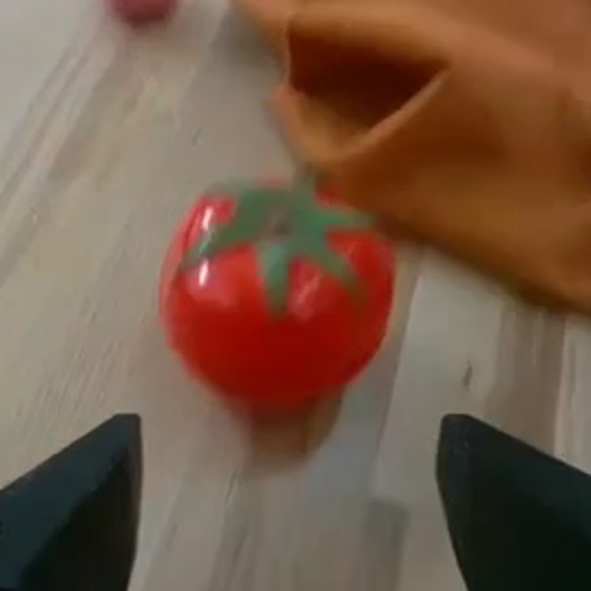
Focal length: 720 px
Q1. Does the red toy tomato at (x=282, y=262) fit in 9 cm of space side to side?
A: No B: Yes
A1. B

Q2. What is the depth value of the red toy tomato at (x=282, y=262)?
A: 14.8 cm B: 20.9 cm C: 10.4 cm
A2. A

